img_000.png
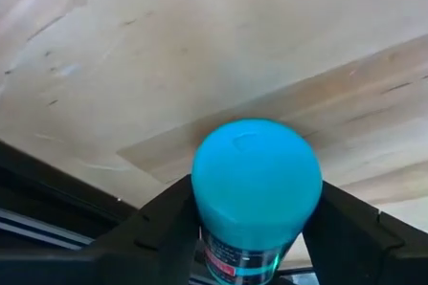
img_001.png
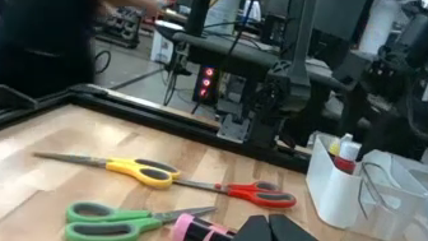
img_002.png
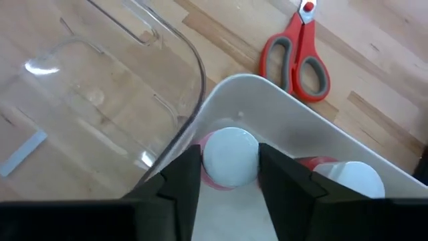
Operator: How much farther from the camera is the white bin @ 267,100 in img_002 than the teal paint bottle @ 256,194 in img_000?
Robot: 2.8 inches
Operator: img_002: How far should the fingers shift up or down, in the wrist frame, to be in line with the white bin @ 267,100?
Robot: 0.7 inches up
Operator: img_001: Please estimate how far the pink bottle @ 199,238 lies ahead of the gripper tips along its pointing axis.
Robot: 10.1 inches
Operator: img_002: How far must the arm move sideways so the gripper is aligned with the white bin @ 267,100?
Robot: 1.0 inches to the right
